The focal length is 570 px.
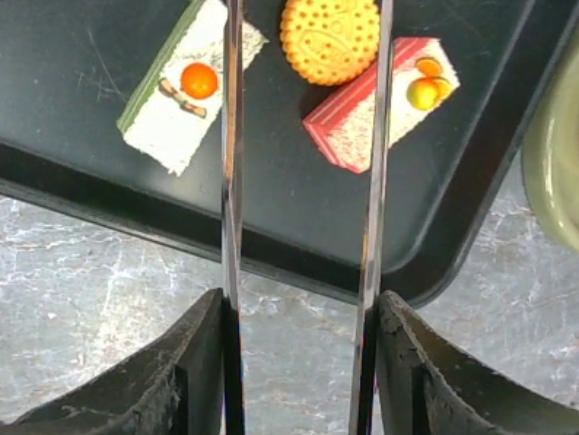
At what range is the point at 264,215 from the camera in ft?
0.938

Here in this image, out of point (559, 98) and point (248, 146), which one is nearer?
point (248, 146)

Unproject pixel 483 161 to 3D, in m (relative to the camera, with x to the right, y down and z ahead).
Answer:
(0.105, -0.030, 0.307)

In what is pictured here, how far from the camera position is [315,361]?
321 millimetres

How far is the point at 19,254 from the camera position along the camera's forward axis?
0.826ft

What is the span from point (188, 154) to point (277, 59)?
70mm

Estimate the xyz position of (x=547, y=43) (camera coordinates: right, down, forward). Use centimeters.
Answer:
(13.5, -9.1, 29.7)

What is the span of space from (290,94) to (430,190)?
0.325 feet

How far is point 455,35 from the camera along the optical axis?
0.971ft

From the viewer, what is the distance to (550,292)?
37.2cm

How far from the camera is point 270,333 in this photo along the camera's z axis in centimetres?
30.6

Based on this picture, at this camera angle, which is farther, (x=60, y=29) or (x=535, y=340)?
(x=535, y=340)

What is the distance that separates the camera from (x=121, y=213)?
24.1cm

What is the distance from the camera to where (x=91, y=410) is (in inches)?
3.01

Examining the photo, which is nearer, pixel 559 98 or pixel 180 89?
pixel 180 89

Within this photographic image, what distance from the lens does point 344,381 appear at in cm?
33.3

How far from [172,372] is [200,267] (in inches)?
7.59

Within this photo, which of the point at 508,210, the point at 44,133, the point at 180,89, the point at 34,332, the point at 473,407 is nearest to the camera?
the point at 473,407

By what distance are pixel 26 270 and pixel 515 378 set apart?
0.313 m

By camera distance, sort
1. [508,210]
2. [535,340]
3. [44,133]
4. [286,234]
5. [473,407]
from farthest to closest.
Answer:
[535,340] → [508,210] → [286,234] → [44,133] → [473,407]

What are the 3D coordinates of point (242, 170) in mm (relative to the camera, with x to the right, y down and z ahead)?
(-22, -22, 274)

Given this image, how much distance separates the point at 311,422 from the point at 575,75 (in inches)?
9.73

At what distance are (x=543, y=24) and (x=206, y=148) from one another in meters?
0.190
